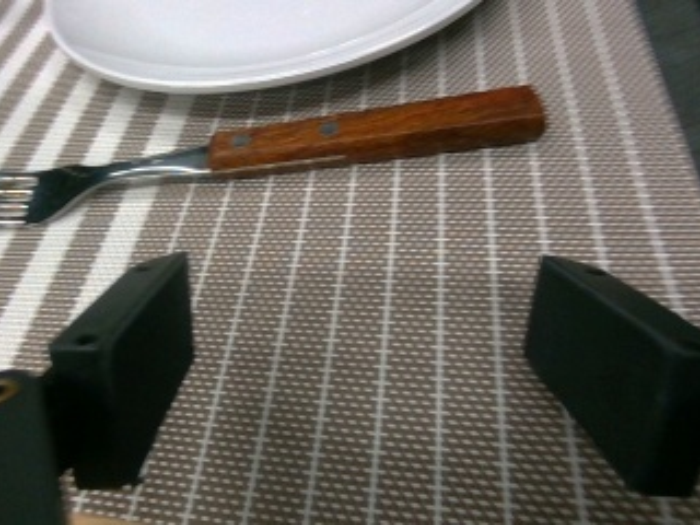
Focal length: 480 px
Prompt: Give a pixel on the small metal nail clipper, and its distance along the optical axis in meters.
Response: The camera can't see the small metal nail clipper from here.

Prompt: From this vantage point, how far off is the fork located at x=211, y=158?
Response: 0.144 metres

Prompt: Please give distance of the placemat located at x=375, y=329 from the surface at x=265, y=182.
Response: 0.059 metres

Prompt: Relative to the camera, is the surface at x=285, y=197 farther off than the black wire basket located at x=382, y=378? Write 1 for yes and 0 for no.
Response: I can't find the black wire basket in this picture.

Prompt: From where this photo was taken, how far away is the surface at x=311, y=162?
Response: 0.144 metres

